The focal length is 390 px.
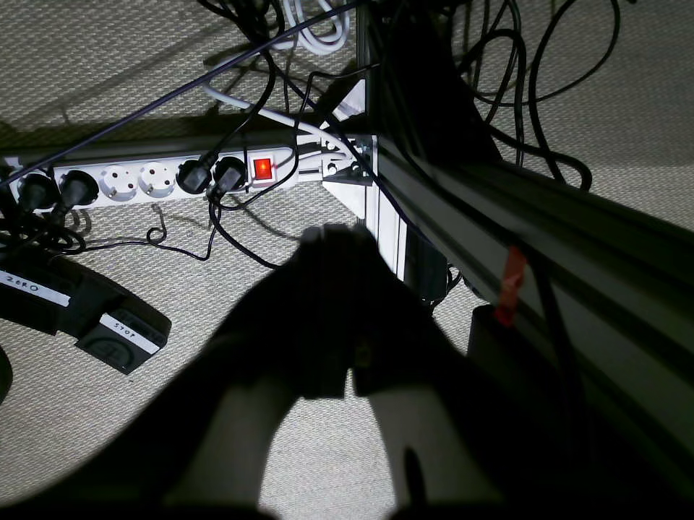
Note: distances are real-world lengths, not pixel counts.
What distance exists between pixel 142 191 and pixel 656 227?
1.500ft

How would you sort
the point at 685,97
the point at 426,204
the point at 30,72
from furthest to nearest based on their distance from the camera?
the point at 685,97 → the point at 30,72 → the point at 426,204

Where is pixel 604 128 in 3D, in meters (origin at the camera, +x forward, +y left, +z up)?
(0.653, -0.417, 0.214)

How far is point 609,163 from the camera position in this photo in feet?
2.237

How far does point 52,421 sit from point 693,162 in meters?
1.229

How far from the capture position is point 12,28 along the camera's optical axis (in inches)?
16.92

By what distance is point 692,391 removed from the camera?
4.97 inches

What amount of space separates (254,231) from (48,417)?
524 millimetres

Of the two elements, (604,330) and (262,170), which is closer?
(604,330)

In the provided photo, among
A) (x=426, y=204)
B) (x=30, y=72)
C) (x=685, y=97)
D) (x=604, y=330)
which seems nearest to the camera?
(x=604, y=330)

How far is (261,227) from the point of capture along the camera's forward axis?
1.912 feet

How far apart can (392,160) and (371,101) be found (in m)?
0.092

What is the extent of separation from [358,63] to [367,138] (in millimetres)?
109

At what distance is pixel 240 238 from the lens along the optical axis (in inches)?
22.98

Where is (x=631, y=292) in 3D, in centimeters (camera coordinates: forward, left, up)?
(14.8, -10.5, -1.2)

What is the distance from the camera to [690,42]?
1.998ft

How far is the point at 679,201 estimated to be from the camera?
28.91 inches

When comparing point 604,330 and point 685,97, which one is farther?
point 685,97

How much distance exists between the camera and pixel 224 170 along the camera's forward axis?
1.427 ft

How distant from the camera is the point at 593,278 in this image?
164 mm

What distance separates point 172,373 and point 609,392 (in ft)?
2.215

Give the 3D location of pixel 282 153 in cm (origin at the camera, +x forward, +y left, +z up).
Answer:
(45.1, 7.5, 12.3)

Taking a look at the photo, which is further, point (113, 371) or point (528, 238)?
point (113, 371)
